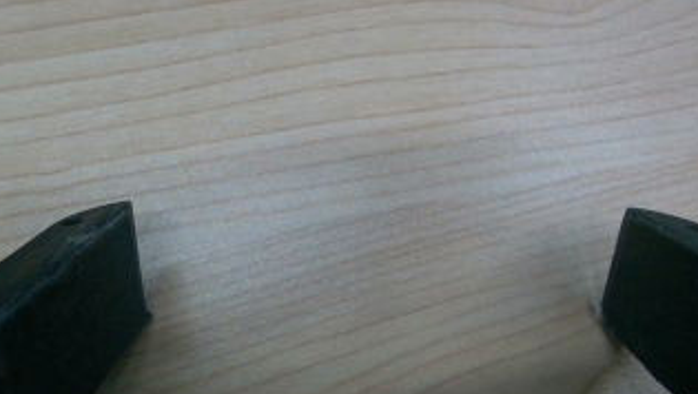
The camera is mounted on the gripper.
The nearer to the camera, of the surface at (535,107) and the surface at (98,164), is the surface at (98,164).
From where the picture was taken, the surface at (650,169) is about 15cm away.
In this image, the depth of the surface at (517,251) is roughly 13cm.
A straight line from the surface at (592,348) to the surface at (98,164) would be 14cm long.
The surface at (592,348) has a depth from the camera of 13cm.
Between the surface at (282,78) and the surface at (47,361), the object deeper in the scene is the surface at (282,78).
